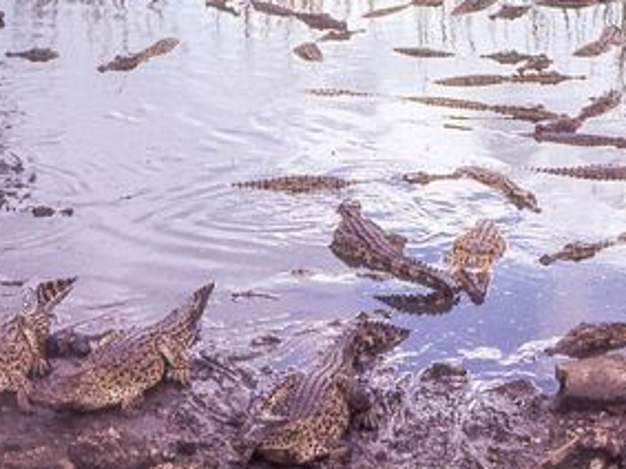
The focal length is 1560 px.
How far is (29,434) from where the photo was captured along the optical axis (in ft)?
19.9

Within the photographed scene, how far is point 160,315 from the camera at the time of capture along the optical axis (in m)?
7.05

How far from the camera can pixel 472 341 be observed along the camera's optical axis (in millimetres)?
6835

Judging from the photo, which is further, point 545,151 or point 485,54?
point 485,54

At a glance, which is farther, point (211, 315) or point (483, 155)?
point (483, 155)

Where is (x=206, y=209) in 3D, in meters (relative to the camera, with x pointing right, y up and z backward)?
(-0.56, 0.13, -8.26)

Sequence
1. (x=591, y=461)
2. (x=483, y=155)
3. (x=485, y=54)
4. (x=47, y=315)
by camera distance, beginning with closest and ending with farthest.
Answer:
(x=591, y=461), (x=47, y=315), (x=483, y=155), (x=485, y=54)

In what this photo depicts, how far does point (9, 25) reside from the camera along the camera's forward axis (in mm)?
11542

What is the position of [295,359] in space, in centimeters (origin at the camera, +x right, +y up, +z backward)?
(-8, -54, -665)

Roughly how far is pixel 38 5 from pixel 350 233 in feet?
17.5

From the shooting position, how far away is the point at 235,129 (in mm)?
9381

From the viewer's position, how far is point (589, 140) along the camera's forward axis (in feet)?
29.8

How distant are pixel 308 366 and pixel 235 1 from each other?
6111 millimetres

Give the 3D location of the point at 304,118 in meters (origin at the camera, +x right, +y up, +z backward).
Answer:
(-0.06, 0.71, -9.54)

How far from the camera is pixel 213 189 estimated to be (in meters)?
8.50

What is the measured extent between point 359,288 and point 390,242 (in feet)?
1.25

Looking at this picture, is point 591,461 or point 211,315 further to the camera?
point 211,315

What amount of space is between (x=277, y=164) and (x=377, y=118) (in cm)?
96

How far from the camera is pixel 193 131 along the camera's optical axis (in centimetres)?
934

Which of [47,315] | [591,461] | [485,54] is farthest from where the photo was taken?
[485,54]

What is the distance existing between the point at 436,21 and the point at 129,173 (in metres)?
3.59

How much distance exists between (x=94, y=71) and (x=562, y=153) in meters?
3.30

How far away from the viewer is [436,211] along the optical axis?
8223 millimetres
